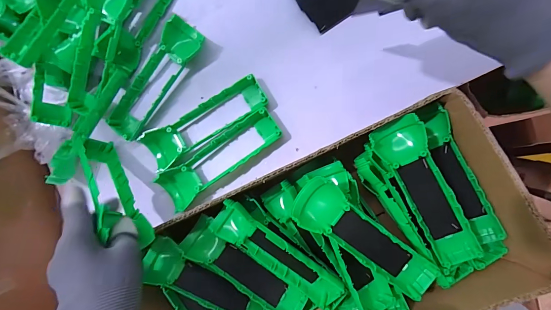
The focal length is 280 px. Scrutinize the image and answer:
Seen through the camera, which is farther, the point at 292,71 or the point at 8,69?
the point at 8,69

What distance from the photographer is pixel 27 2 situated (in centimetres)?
32.2

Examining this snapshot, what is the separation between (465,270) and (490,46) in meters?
0.256

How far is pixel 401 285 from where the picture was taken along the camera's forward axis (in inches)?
11.61

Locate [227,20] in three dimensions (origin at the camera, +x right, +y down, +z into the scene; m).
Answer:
(-0.060, -0.168, 0.350)

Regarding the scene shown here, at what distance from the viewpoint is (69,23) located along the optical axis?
0.341 meters

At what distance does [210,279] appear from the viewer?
355 millimetres

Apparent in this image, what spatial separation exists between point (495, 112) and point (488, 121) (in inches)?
0.61

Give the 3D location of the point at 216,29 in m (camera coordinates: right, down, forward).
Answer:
(-0.074, -0.158, 0.352)

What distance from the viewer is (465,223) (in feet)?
0.935

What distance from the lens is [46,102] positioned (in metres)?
0.370

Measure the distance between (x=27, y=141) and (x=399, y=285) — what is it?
0.495 meters

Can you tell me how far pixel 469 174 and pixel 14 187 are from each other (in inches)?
21.94

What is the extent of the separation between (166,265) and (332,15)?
361mm

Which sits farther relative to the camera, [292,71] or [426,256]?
[292,71]

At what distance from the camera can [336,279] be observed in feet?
1.015

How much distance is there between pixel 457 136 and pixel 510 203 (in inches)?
3.15

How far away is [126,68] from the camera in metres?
0.364

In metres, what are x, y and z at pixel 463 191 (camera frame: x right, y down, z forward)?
(0.216, 0.042, 0.322)

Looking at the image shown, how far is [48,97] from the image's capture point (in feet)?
1.236

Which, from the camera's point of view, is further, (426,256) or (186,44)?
(186,44)
